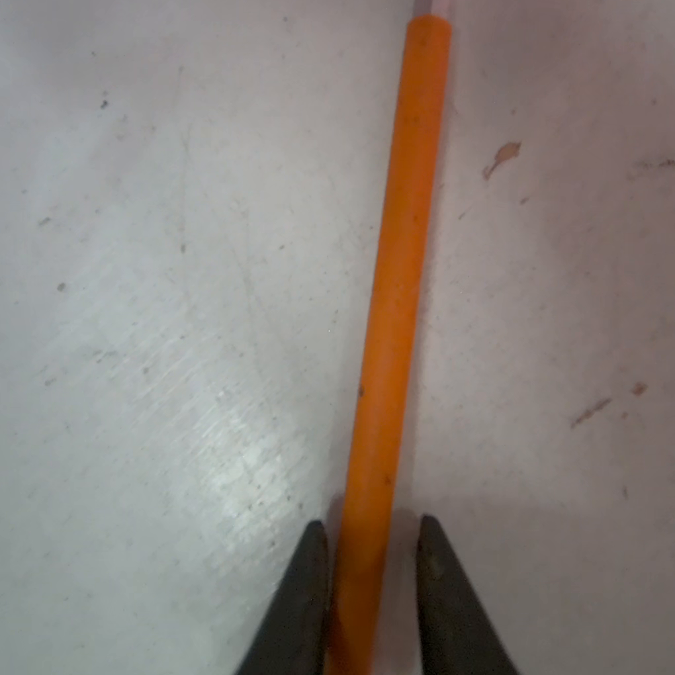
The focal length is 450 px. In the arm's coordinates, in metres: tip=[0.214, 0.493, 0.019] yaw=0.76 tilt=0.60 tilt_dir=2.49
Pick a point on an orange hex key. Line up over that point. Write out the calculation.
Orange hex key: pixel (402, 252)
Going straight down, the gripper lands at: (360, 544)
Gap right in the picture: about 0.010 m
Gap up in the picture: about 0.057 m
Picture right, in the arm's axes = (cos(yaw), sin(yaw)) = (cos(0.76), sin(0.76)) = (0.725, 0.689)
Picture up, in the arm's axes = (-sin(yaw), cos(yaw)) = (-0.689, 0.725)
Move = gap right * picture right + gap up * picture up = 0.010 * (0.725, 0.689) + 0.057 * (-0.689, 0.725) = (-0.032, 0.048) m
New position = tip + move = (0.214, 0.493) + (-0.032, 0.048) = (0.182, 0.541) m
Length of the move = sqrt((-0.032)^2 + 0.048^2) = 0.058 m
Already lined up (within 0.02 m)? 0.058 >= 0.02, so no
